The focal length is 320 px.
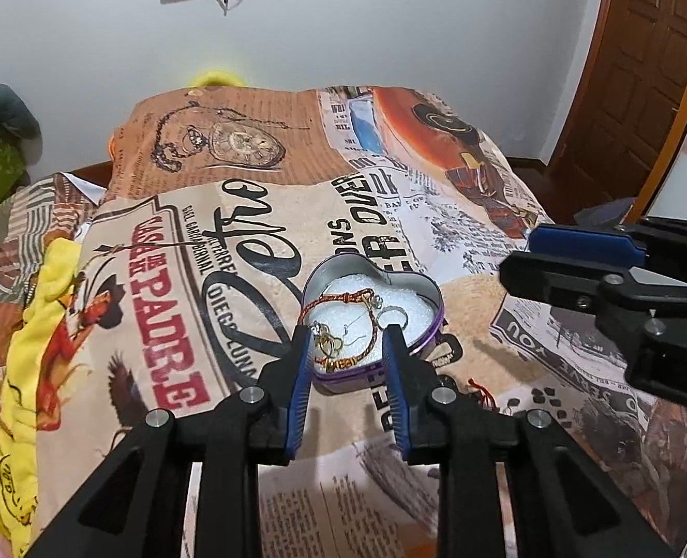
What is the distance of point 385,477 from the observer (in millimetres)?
153

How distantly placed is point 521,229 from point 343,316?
0.292 metres

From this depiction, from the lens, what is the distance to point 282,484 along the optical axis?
6.39 inches

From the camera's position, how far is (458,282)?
0.853 ft

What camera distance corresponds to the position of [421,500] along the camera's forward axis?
140mm

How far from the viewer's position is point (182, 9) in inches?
29.30

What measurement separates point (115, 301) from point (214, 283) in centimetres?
9.3

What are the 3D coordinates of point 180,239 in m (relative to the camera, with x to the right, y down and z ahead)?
(-0.166, -0.038, 0.292)

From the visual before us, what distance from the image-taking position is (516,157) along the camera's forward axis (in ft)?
5.990

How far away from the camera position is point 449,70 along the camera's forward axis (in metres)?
1.249

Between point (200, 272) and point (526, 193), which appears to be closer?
point (200, 272)

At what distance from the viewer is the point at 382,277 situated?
238 mm

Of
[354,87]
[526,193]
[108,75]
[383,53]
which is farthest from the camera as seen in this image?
[383,53]

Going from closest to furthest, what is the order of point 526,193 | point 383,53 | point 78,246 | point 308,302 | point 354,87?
point 308,302, point 78,246, point 526,193, point 354,87, point 383,53

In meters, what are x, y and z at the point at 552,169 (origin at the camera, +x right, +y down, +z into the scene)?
(1.449, -0.732, 1.754)

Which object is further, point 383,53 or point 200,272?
point 383,53

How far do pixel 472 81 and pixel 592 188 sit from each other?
101.1cm

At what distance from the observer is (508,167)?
60.0 centimetres

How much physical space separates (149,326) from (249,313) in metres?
0.082

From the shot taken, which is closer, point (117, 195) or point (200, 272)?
point (200, 272)

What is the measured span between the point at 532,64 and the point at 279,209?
186.6 centimetres

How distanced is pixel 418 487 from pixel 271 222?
0.903ft

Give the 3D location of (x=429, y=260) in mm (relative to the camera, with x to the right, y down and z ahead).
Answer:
(82, -17, 294)
